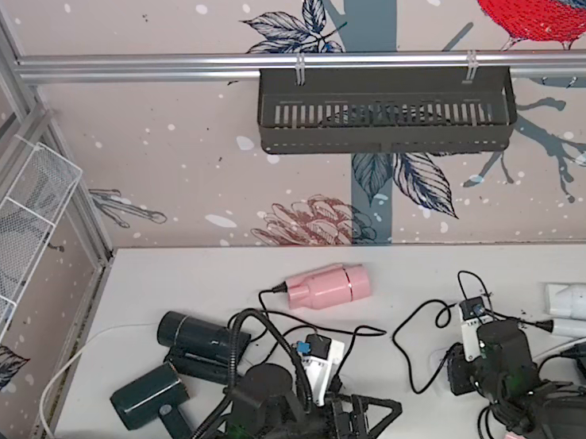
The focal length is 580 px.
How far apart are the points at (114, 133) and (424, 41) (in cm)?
57.9
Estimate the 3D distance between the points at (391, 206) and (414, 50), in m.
0.330
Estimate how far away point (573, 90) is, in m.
1.012
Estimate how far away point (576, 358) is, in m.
1.030
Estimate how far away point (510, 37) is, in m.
0.947
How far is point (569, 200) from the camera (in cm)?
119.8
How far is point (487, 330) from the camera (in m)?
0.791
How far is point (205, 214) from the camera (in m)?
1.223
